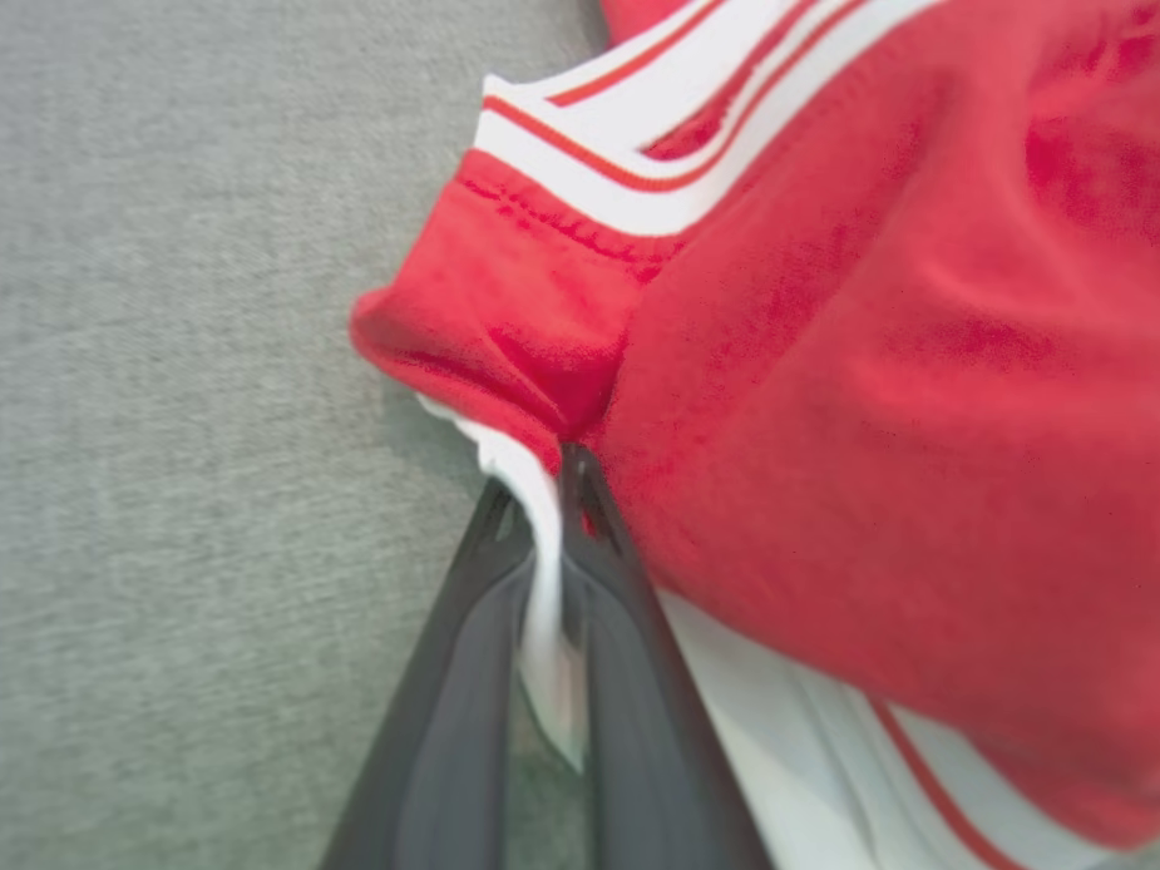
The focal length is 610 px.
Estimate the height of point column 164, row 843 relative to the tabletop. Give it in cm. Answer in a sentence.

Relative to the tabletop, the height of point column 164, row 843 is 0.0 centimetres.

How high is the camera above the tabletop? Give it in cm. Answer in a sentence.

The camera is 9.7 centimetres above the tabletop.

